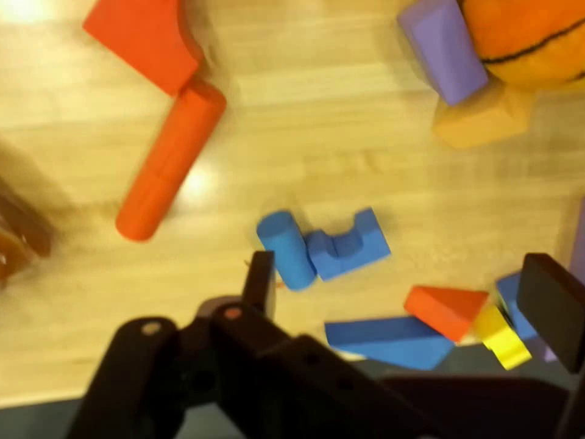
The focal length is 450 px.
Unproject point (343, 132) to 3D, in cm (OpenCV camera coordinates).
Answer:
(4.7, -8.0, 41.0)

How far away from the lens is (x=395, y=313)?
547 millimetres

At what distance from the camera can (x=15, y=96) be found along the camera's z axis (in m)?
0.374

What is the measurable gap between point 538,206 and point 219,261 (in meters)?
0.350

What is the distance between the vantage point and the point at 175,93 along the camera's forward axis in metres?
0.345

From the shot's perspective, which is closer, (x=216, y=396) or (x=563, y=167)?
(x=216, y=396)

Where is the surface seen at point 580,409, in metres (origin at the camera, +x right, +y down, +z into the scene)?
(0.048, 0.032, 0.072)

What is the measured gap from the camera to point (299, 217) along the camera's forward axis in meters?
0.461

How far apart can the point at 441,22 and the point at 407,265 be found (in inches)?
10.71

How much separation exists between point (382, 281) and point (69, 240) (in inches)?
13.23

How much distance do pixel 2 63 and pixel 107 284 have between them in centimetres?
23.6

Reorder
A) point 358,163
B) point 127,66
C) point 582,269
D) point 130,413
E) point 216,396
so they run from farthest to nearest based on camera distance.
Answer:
point 582,269, point 358,163, point 127,66, point 216,396, point 130,413

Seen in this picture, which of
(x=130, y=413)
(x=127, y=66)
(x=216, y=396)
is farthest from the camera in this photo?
(x=127, y=66)

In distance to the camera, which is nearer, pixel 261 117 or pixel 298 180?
pixel 261 117

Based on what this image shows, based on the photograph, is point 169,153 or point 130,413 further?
point 169,153

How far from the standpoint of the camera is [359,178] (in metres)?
0.439

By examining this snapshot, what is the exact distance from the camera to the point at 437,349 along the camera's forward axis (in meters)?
0.522

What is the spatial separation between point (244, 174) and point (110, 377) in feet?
1.132

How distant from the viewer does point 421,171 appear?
439mm

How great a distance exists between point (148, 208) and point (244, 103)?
0.124 meters

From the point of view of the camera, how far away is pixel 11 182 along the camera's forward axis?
417 mm

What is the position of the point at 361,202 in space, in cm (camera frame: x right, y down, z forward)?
(7.1, -1.7, 45.5)

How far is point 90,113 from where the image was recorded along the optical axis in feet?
1.265
